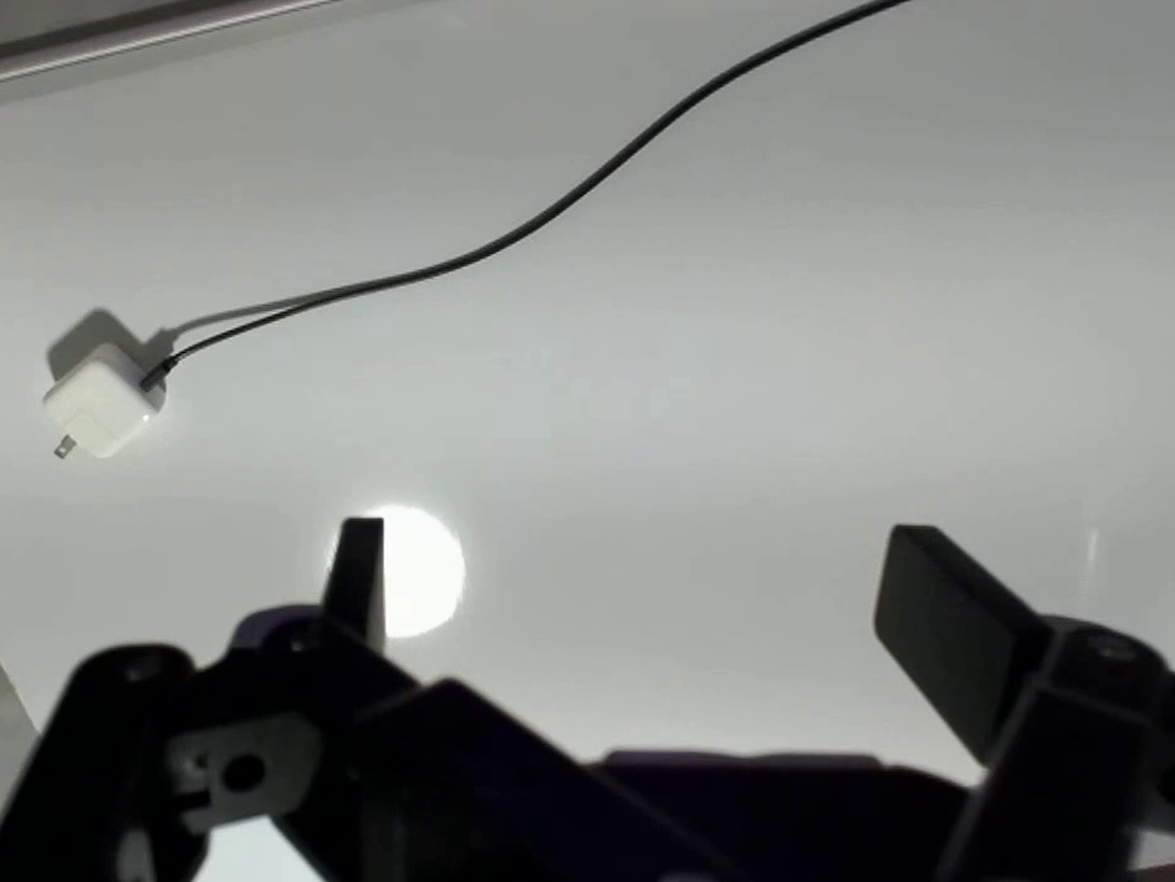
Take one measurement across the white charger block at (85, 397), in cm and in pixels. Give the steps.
Real size ≈ 4.5 cm
Opposite edges: (63, 375), (128, 440)
Size in the image = √((128 − 63)² + (440 − 375)²) = 92 px
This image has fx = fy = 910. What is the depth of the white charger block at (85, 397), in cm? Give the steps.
Distance = focal length × real size / size in the image = 910 × 4.5 / 92 = 44.5 cm
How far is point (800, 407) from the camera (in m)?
0.535
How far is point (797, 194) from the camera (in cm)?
48.4
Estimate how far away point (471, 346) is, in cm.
50.3
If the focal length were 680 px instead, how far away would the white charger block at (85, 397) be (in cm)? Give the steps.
Distance = focal length × real size / size in the image = 680 × 4.5 / 92 = 33.3 cm
